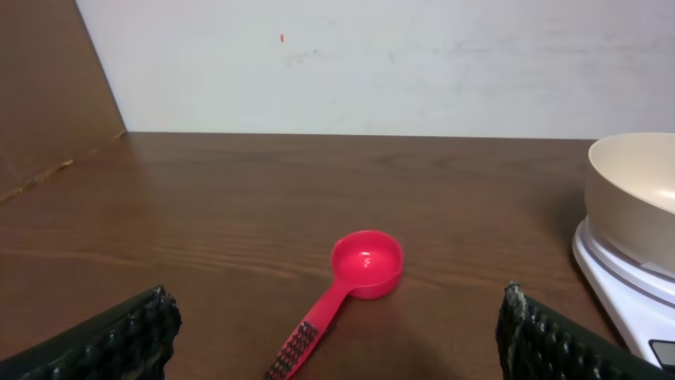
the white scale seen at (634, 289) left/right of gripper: right
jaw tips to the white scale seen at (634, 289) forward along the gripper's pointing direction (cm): 14
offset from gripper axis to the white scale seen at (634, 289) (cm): right: 23; down: 12
